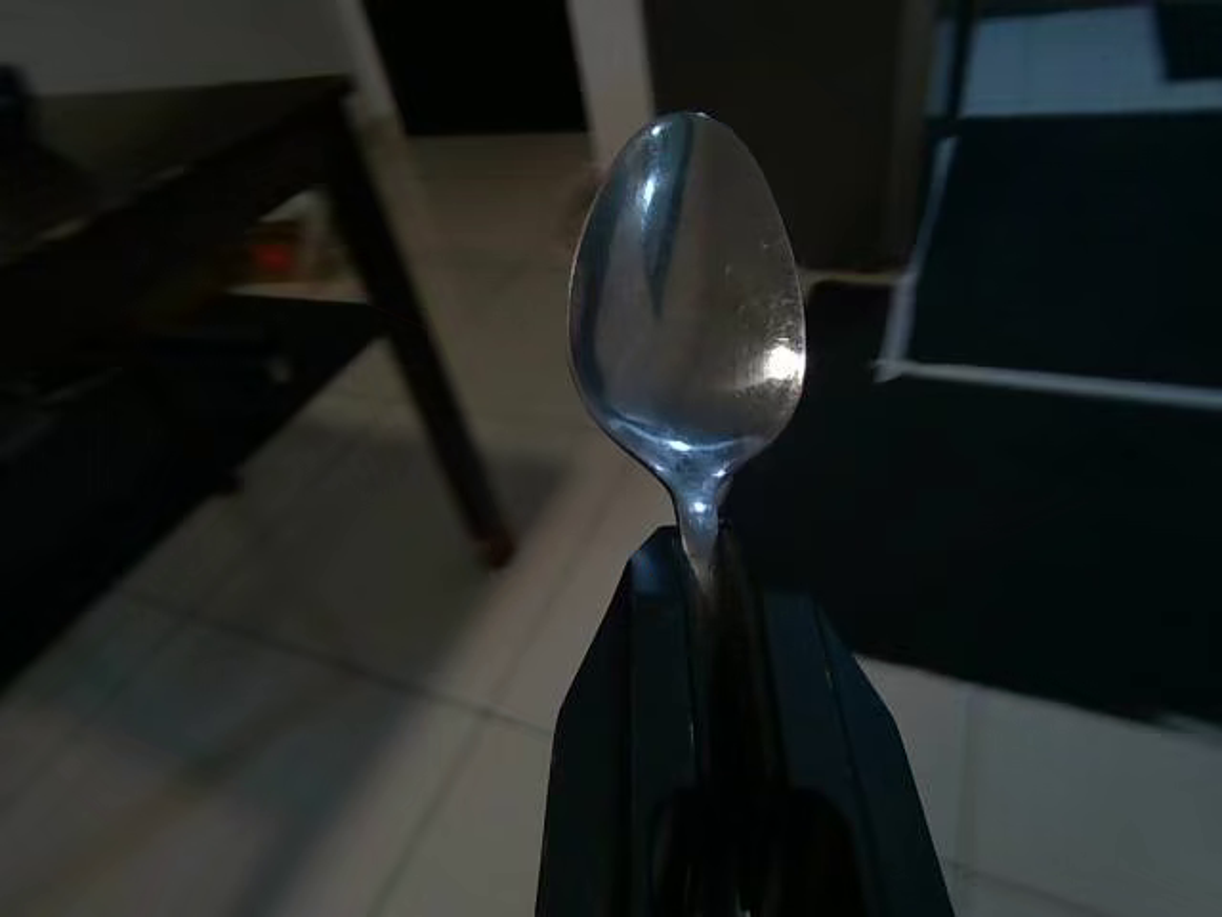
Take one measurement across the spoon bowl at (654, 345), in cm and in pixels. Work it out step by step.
Real span ≈ 3.9 cm
Edge pixels: (569, 345), (804, 345)
Span in the image = 804 − 569 = 235 px
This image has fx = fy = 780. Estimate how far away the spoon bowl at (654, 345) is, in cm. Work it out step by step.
Distance from the camera = focal length × real span ÷ span in the image = 780 × 3.9 ÷ 235 = 12.9 cm
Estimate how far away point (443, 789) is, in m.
0.86
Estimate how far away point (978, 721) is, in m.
0.82
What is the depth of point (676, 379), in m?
0.12
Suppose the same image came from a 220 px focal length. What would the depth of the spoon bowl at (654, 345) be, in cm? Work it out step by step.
Distance from the camera = focal length × real span ÷ span in the image = 220 × 3.9 ÷ 235 = 3.7 cm
